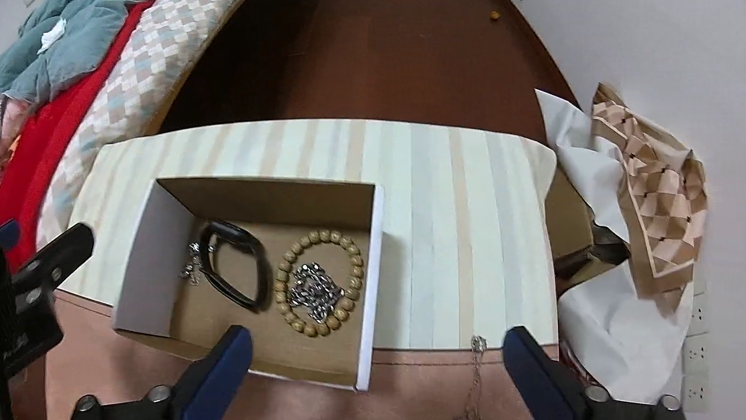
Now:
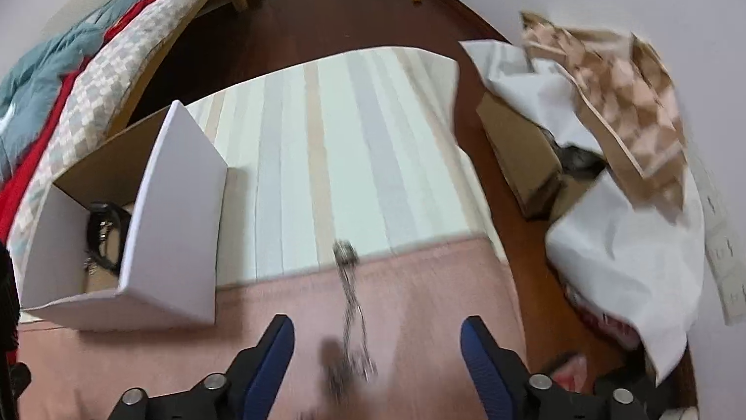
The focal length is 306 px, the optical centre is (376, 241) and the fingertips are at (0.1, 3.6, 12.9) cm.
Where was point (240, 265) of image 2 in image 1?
[395, 335]
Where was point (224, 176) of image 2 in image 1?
[381, 240]
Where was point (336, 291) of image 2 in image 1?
[467, 369]
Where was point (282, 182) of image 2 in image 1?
[435, 268]
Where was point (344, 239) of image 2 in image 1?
[480, 335]
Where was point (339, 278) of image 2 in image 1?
[471, 360]
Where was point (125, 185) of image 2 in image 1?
[243, 207]
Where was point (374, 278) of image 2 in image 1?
[493, 363]
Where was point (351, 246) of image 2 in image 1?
[485, 342]
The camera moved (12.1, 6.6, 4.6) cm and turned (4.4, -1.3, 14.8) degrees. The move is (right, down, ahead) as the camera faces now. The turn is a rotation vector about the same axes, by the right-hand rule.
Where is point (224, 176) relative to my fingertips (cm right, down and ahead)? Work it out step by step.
Same point in image 1: (381, 240)
Lens distortion: too large to triangulate
Depth by eye ≈ 19.8 cm
Right of the camera ≈ -11.0 cm
Down from the camera ≈ -4.7 cm
Offset = (right, down, depth) - fingertips = (-11.0, -4.7, 19.8) - (0.1, 3.6, 12.9) = (-11.1, -8.3, 6.9) cm
Between the fingers? no
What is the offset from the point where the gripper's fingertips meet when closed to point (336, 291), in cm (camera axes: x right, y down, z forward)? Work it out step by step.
Same point in image 1: (467, 369)
Lens distortion: too large to triangulate
Depth by eye ≈ 15.8 cm
Right of the camera = (x - centre x) × depth / focal length = (336 - 376) × 15.8 / 306 = -2.1 cm
Down from the camera = (y - centre y) × depth / focal length = (291 - 241) × 15.8 / 306 = 2.6 cm
Offset = (right, down, depth) - fingertips = (-2.1, 2.6, 15.8) - (0.1, 3.6, 12.9) = (-2.2, -1.0, 2.9) cm
Between the fingers? no
